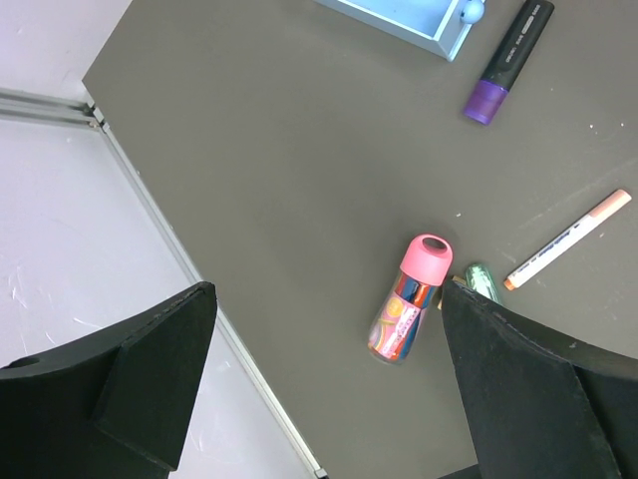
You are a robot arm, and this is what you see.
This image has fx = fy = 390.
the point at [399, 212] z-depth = 40.3 cm
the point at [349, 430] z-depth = 46.7 cm
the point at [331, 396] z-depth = 47.0 cm
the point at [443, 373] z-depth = 40.8 cm
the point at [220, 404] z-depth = 52.1 cm
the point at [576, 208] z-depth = 33.7 cm
